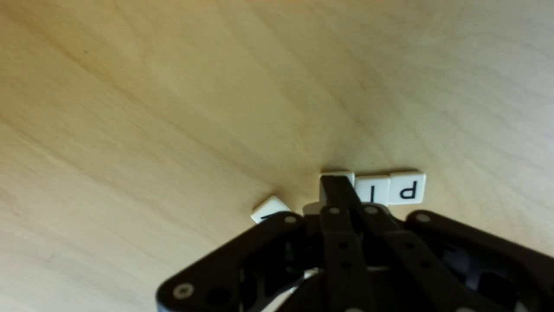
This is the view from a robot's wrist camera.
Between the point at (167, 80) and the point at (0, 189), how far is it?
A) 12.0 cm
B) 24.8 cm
A
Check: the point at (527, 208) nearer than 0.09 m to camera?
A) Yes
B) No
B
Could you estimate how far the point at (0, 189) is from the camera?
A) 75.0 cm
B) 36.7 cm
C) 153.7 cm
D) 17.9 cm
D
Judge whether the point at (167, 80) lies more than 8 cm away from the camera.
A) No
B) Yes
B
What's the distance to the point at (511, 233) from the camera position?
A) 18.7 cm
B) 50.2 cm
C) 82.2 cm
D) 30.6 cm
A
